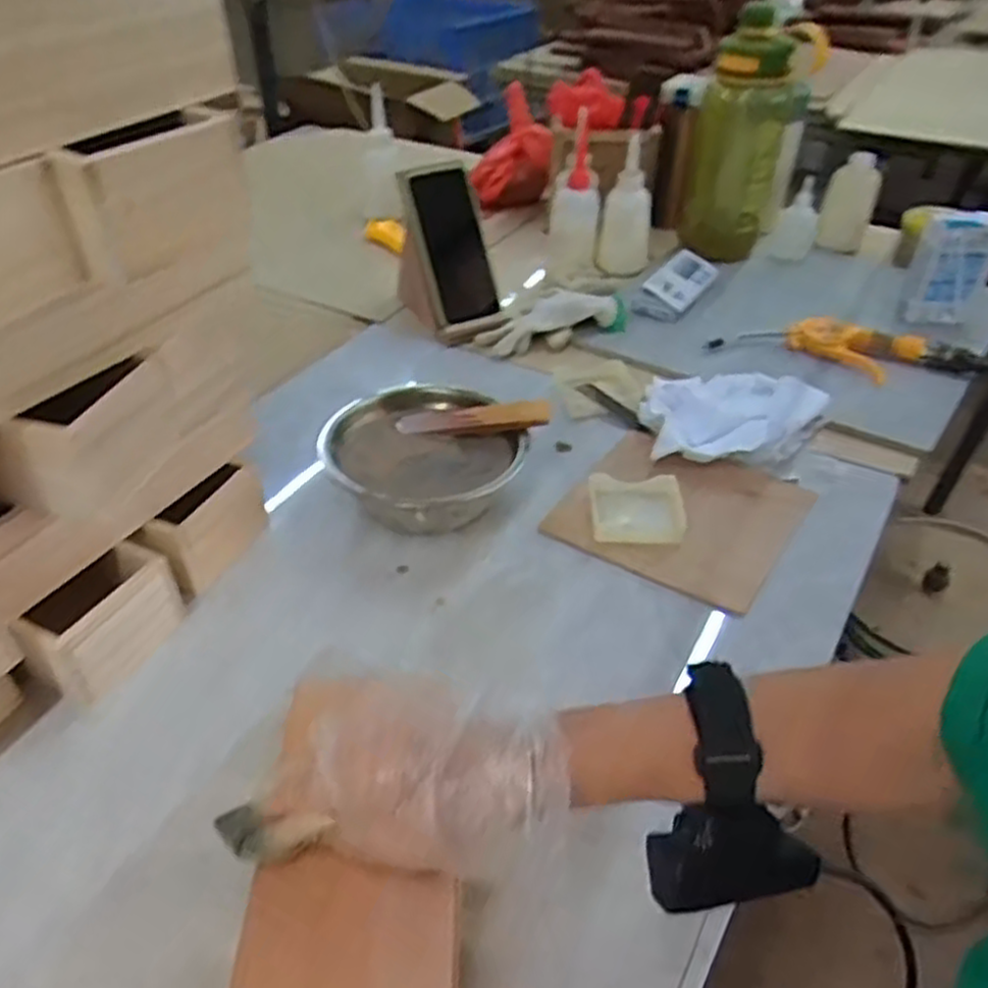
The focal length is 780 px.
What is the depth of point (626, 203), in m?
0.97
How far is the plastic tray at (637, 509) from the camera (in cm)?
67.1
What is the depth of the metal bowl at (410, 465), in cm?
68.3
